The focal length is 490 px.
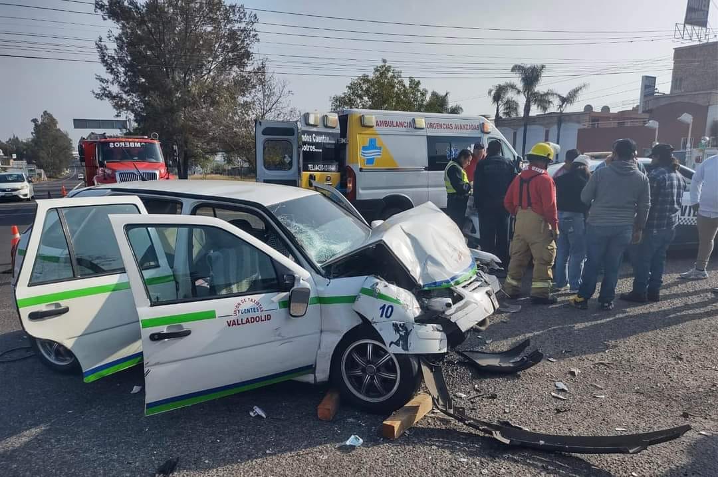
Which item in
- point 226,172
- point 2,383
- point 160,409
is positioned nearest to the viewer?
point 160,409

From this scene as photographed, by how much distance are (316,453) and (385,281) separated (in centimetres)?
127

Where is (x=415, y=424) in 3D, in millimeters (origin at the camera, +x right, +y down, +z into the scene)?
(392, 1293, 3445)

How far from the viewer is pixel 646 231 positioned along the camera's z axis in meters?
6.19

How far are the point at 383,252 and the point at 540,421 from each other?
1.65m

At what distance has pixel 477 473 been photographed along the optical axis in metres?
2.91

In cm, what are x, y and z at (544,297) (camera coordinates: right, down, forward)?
(233, 73, 619)

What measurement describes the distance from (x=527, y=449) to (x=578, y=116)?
52958mm

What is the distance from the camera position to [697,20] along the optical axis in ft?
211

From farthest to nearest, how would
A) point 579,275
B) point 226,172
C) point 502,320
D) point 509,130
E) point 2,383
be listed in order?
point 509,130
point 226,172
point 579,275
point 502,320
point 2,383

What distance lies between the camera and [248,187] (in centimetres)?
454

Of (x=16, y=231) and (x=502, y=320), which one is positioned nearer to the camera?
(x=502, y=320)

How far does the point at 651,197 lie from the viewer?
6199 mm

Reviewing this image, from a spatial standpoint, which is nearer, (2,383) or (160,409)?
(160,409)

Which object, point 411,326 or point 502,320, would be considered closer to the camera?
point 411,326

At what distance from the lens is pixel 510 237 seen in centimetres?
778

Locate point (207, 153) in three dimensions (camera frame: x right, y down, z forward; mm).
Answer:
(-9415, -5274, 30641)

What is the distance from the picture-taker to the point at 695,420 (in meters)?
3.50

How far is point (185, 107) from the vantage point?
2930 centimetres

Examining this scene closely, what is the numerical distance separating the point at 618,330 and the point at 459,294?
254cm

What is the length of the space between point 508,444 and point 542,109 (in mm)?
48389

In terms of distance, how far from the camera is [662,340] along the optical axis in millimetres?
5020

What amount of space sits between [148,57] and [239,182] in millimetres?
28708
